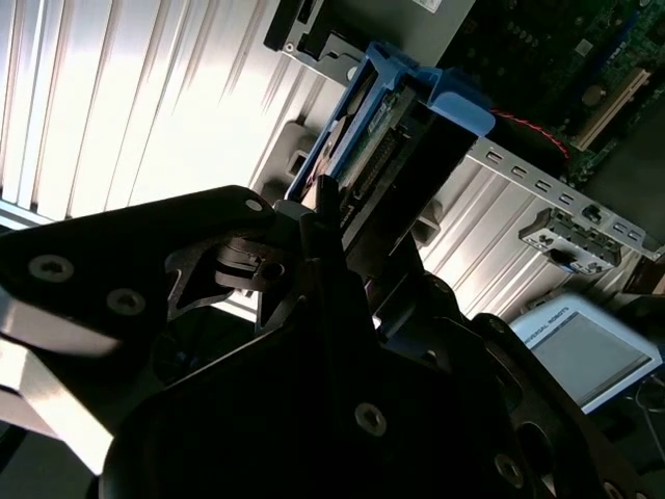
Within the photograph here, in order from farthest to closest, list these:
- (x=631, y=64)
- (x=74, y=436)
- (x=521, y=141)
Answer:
(x=631, y=64) > (x=521, y=141) > (x=74, y=436)

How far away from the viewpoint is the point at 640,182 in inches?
15.37

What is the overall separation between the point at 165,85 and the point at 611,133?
1.509ft

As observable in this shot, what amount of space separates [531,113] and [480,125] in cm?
35.6

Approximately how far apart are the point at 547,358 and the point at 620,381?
14.6 cm

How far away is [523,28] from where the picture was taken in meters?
0.37

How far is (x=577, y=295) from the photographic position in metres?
0.52

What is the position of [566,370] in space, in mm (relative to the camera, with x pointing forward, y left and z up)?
(593, -343, -180)

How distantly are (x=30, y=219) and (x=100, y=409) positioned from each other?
0.55 meters

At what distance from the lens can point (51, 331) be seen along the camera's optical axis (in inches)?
2.53

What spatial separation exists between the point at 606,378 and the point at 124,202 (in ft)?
2.35

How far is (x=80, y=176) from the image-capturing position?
469 millimetres

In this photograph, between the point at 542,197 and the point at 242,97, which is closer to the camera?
the point at 542,197

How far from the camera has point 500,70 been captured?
389 millimetres

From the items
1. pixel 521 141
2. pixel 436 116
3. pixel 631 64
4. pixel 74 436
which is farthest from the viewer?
pixel 631 64

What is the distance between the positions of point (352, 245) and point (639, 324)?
61.5 cm

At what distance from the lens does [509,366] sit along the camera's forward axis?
4.29 inches

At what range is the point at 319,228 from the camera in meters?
0.11

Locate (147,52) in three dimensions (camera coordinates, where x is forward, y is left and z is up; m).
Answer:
(0.400, 0.181, 0.192)

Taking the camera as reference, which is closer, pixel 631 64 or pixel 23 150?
pixel 631 64

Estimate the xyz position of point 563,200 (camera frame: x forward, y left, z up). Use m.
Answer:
(0.292, -0.167, 0.034)

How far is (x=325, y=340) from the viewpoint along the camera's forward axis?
7.8cm

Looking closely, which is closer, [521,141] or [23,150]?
[521,141]
